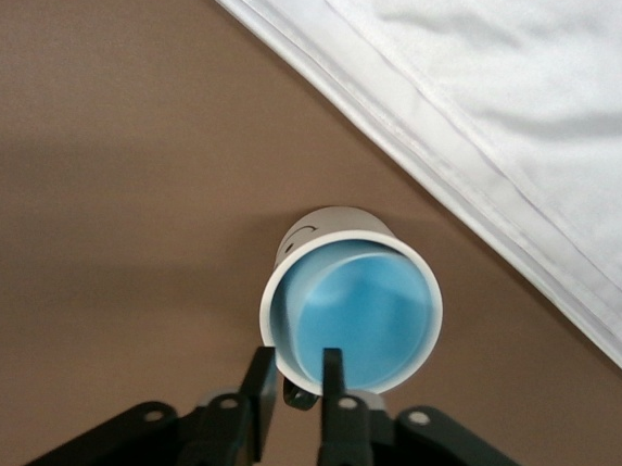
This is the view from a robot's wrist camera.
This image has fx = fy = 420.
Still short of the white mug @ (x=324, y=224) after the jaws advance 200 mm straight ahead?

Nope

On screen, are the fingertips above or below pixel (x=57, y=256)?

Below

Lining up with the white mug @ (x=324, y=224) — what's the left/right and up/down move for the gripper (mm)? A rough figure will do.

Right 10 mm and up 56 mm

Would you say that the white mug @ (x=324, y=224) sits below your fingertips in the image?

Nope

